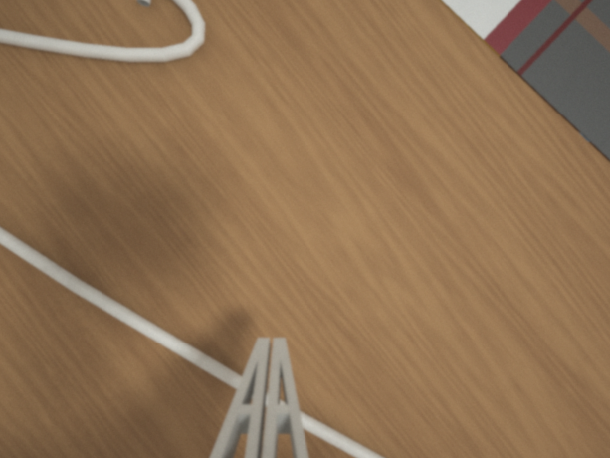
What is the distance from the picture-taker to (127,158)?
6.10 inches

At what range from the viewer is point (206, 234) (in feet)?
0.507

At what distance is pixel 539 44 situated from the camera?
155 millimetres

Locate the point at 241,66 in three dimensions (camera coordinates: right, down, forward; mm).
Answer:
(-24, -62, 156)

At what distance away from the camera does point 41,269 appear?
15.0cm

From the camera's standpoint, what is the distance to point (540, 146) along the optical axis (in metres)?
0.155

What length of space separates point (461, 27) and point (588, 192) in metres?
0.080

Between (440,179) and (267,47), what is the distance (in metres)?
0.083

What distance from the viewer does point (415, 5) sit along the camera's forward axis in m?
0.156

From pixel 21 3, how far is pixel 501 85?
0.186m

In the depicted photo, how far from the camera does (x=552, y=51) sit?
15.5cm

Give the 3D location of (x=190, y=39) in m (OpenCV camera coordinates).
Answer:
(-0.042, -0.070, 0.151)

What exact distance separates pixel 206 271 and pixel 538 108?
0.465 ft

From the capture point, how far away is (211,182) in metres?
0.155

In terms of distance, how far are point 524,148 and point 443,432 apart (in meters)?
0.113

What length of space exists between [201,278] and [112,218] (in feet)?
0.133

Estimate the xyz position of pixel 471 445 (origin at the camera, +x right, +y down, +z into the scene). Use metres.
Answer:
(0.063, 0.082, 0.153)

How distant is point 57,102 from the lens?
15.5 centimetres
